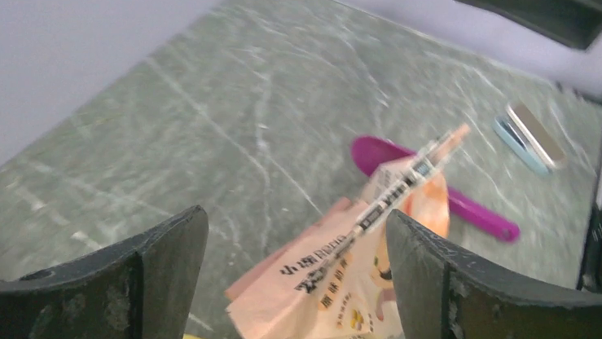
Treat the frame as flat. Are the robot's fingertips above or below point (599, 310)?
Above
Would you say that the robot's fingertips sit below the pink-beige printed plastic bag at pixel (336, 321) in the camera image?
No
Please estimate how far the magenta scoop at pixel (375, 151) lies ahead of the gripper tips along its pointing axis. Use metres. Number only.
0.222
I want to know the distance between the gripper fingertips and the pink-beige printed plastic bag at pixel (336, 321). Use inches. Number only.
5.6
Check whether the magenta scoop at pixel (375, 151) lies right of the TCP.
Yes
